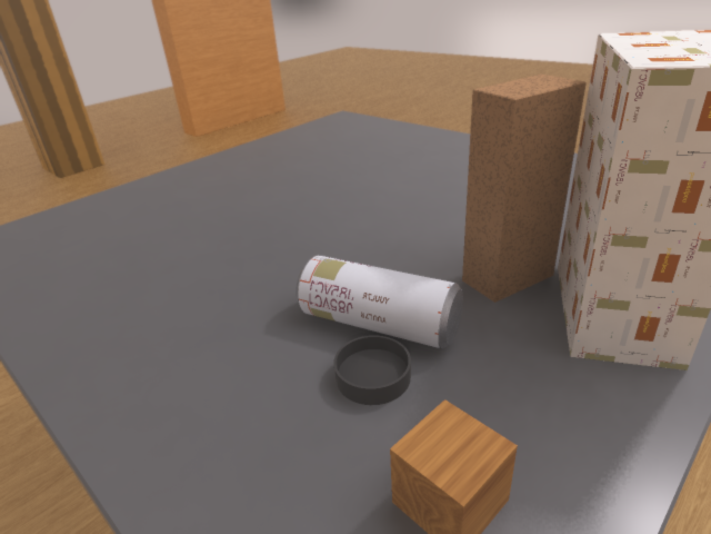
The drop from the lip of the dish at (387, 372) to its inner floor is 1.2 cm.
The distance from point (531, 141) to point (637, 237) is 10.9 cm.
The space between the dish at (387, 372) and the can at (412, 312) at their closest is 0.6 cm.
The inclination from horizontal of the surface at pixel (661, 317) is 90°.
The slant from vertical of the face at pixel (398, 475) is 0°.
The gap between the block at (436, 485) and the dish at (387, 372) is 5.4 cm.
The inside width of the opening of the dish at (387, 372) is 5.4 cm.
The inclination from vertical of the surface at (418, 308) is 39°.
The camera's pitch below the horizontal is 32°.
